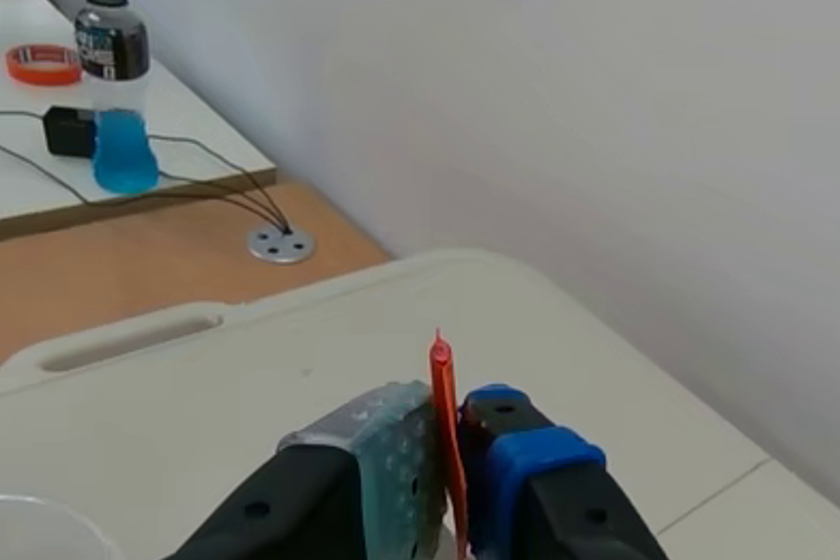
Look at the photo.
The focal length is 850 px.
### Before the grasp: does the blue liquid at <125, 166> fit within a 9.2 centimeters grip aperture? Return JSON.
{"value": true}

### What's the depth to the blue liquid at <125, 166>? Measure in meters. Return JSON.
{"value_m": 0.946}

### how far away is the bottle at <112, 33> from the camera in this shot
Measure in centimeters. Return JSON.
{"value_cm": 83.5}

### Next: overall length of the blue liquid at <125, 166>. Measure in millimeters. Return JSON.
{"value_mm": 89}

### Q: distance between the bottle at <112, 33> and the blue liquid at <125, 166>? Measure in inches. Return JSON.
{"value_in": 6.2}

